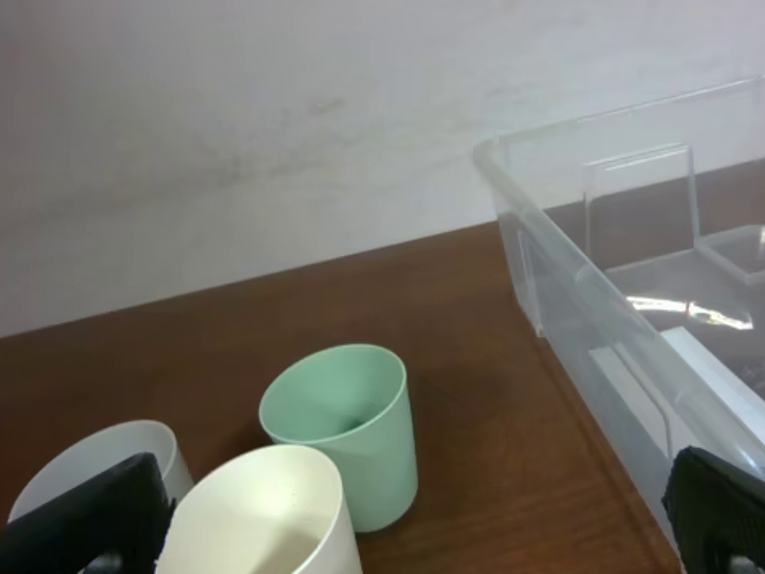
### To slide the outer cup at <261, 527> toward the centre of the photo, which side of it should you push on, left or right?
left

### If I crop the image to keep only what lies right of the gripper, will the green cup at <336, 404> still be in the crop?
no

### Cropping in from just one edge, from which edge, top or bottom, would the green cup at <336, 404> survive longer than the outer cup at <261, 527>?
bottom

